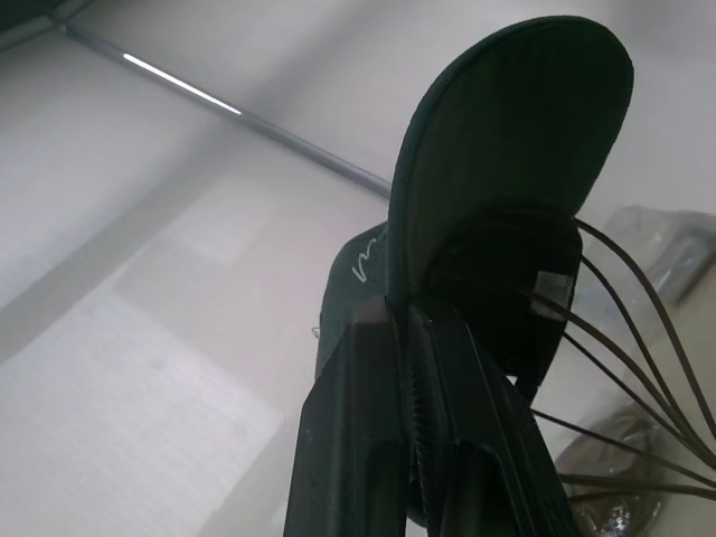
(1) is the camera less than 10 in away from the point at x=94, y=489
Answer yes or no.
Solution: No
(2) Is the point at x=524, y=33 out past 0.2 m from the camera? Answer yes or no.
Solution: No
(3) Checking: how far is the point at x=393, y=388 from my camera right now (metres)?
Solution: It's about 0.068 m away.
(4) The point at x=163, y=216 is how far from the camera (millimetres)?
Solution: Estimated at 817 mm.
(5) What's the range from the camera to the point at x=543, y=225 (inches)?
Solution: Its depth is about 6.9 in.
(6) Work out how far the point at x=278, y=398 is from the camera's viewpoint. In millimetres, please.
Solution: Depth: 672 mm.
